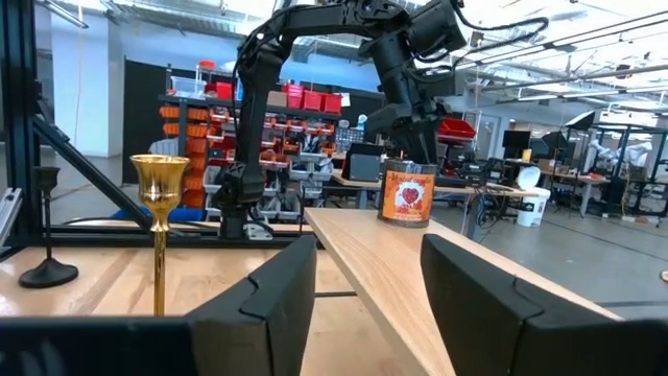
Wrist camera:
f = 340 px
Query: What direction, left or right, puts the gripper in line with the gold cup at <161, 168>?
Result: left
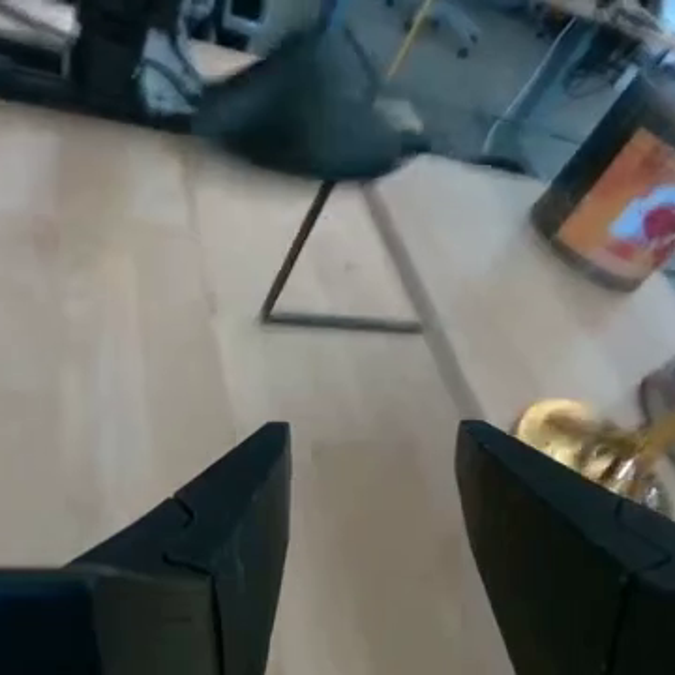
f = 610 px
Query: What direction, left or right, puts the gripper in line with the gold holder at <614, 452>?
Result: right
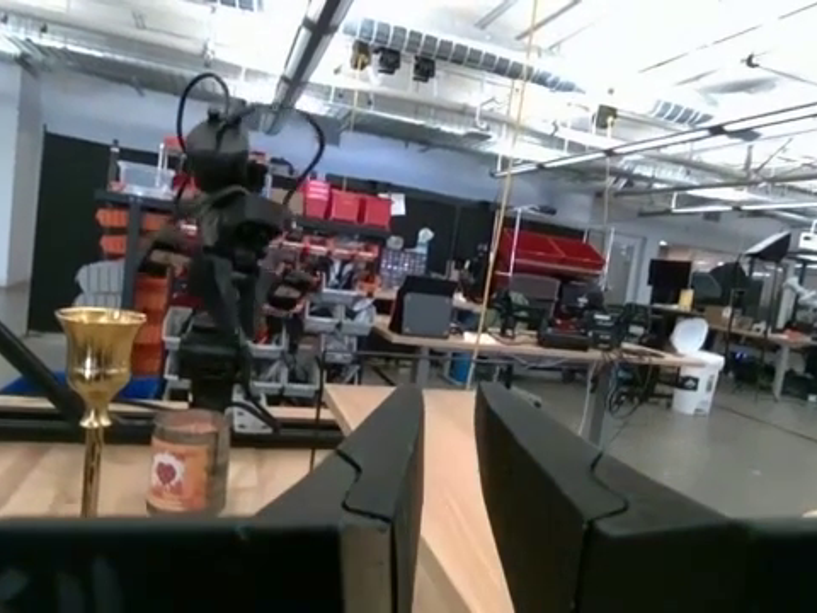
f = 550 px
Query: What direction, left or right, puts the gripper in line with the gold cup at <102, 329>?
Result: left
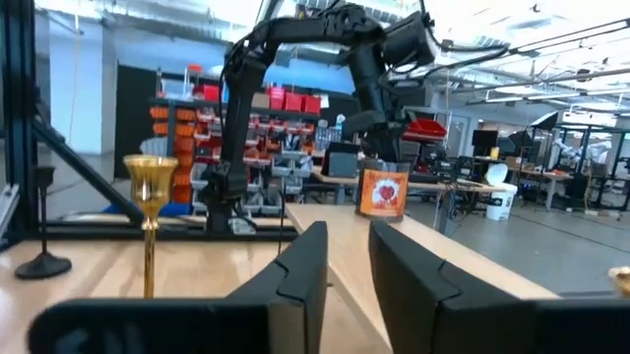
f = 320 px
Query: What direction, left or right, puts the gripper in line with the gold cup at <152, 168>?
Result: left
